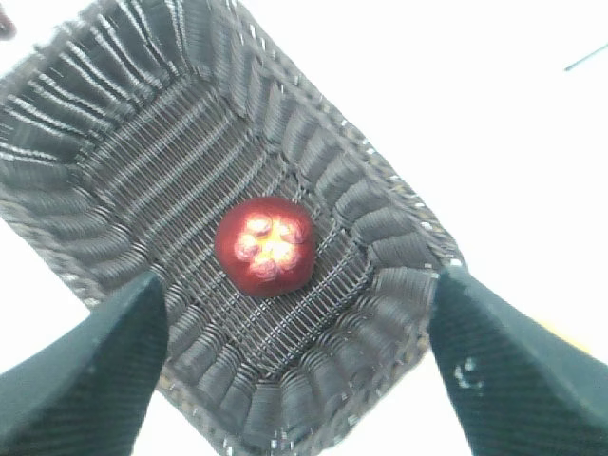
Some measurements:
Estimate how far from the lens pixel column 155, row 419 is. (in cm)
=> About 31.3 cm from the camera.
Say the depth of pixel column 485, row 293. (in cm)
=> Roughly 10.3 cm.
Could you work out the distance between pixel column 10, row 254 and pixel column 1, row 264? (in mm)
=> I'd say 9 mm.
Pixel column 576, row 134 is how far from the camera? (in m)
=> The depth is 0.366 m.
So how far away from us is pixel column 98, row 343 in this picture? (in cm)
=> It's about 8.5 cm away.
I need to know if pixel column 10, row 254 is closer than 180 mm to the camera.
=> Nope
